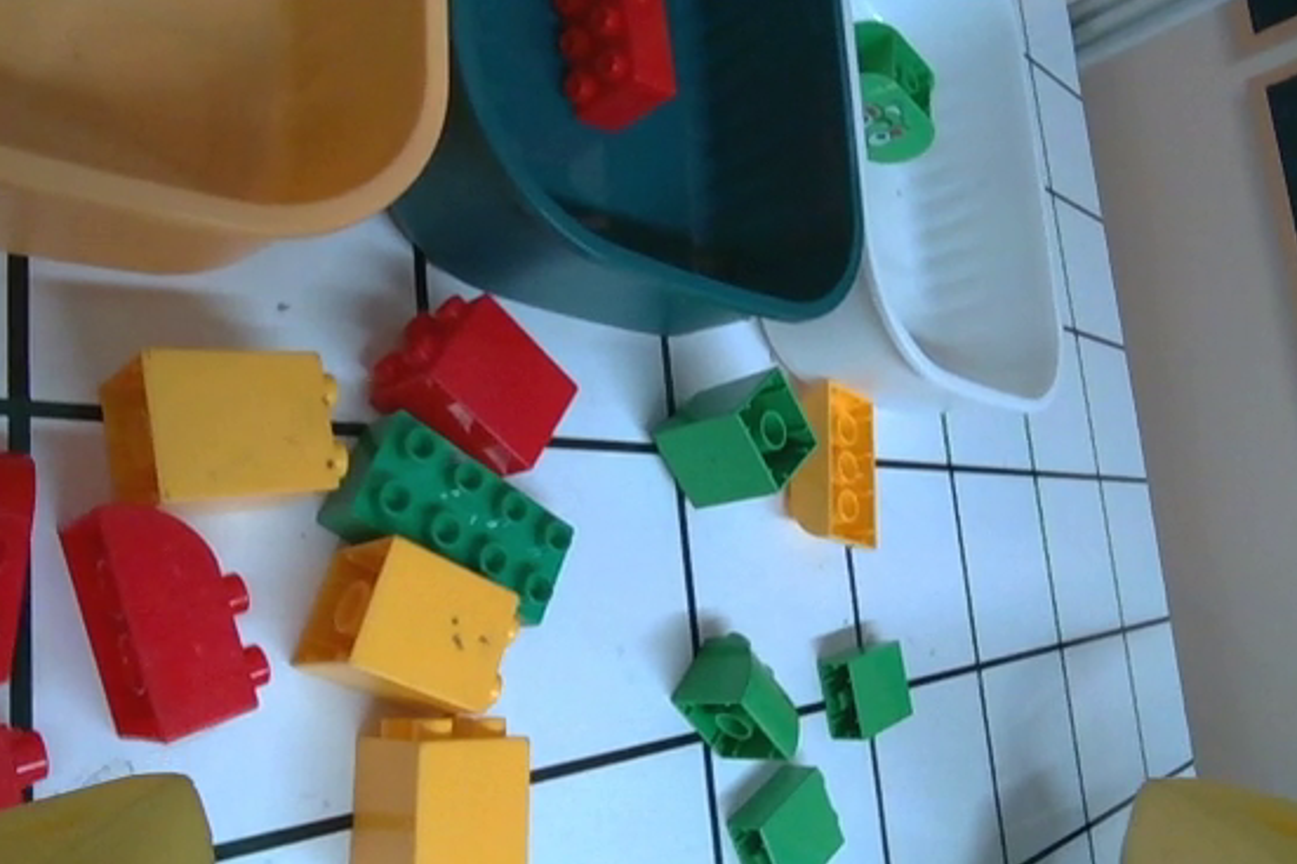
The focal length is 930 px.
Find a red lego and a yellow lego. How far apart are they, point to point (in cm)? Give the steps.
Red lego: at (156, 596), depth ≈ 18.1 cm
Yellow lego: at (203, 424), depth ≈ 19.2 cm
Offset across the image ≈ 3.4 cm
Depth offset = 19.2 - 18.1 = 1.1 cm
Total distance = √(offset across the image² + depth offset²) = √(3.4² + 1.1²) = 3.6 cm
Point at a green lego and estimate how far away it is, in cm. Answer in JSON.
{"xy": [785, 829], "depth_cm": 31.9}
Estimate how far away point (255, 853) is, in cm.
21.4
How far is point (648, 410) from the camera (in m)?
0.329
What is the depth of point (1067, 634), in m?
0.539
